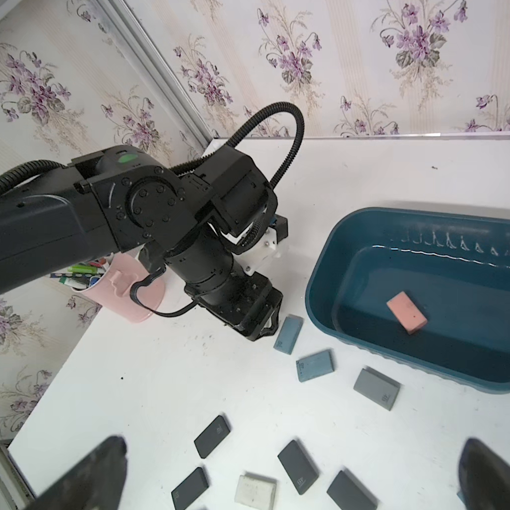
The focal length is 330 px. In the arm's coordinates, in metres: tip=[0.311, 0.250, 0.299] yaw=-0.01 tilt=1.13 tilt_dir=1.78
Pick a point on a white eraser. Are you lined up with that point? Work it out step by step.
White eraser: pixel (254, 488)
Where the gripper would land if lowered straight down: (415, 502)
Offset right in the image ~ -0.168 m
Offset up in the image ~ 0.012 m
Image right, in the arm's axes = (cos(yaw), sin(yaw)) = (cos(-0.01), sin(-0.01)) = (1.000, -0.010)
Image up, in the arm's axes = (-sin(yaw), cos(yaw)) = (0.010, 1.000)
Move = offset right * image right + offset up * image up = -0.168 * (1.000, -0.010) + 0.012 * (0.010, 1.000) = (-0.168, 0.014) m
New position = tip + move = (0.311, 0.250) + (-0.168, 0.014) = (0.143, 0.264) m
Length of the move = sqrt((-0.168)**2 + 0.014**2) = 0.169 m
Lined up (within 0.02 m)? 0.169 >= 0.02, so no
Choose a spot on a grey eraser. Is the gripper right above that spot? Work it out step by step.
Grey eraser: pixel (373, 383)
Where the gripper would land if lowered straight down: (415, 502)
Offset right in the image ~ -0.023 m
Offset up in the image ~ 0.104 m
Image right, in the arm's axes = (cos(yaw), sin(yaw)) = (cos(-0.01), sin(-0.01)) = (1.000, -0.010)
Image up, in the arm's axes = (-sin(yaw), cos(yaw)) = (0.010, 1.000)
Move = offset right * image right + offset up * image up = -0.023 * (1.000, -0.010) + 0.104 * (0.010, 1.000) = (-0.022, 0.104) m
New position = tip + move = (0.311, 0.250) + (-0.022, 0.104) = (0.289, 0.354) m
Length of the move = sqrt((-0.022)**2 + 0.104**2) = 0.106 m
Lined up (within 0.02 m)? 0.106 >= 0.02, so no
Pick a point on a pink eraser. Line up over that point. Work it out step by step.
Pink eraser: pixel (403, 307)
Where the gripper would land if lowered straight down: (415, 502)
Offset right in the image ~ 0.024 m (as if seen from straight overhead; perspective puts the point's pixel left of the landing spot)
Offset up in the image ~ 0.181 m
Image right, in the arm's axes = (cos(yaw), sin(yaw)) = (cos(-0.01), sin(-0.01)) = (1.000, -0.010)
Image up, in the arm's axes = (-sin(yaw), cos(yaw)) = (0.010, 1.000)
Move = offset right * image right + offset up * image up = 0.024 * (1.000, -0.010) + 0.181 * (0.010, 1.000) = (0.026, 0.181) m
New position = tip + move = (0.311, 0.250) + (0.026, 0.181) = (0.337, 0.431) m
Length of the move = sqrt(0.026**2 + 0.181**2) = 0.183 m
Lined up already (within 0.02 m)? 0.183 >= 0.02, so no
